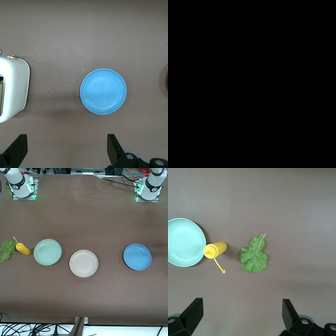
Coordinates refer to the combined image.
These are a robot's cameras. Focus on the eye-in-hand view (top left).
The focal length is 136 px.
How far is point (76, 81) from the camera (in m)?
0.592
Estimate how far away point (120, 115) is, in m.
0.615
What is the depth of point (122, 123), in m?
0.620
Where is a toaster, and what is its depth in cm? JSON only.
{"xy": [16, 87], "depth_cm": 46.1}
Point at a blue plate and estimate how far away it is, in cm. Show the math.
Pixel: (103, 91)
Endpoints: (79, 91), (126, 91)
Span in pixels = 126 - 79 = 47 px
Real span: about 20.2 cm
Distance from the camera = focal length * real span / span in pixels = 136 * 20.2 / 47 = 58.5 cm
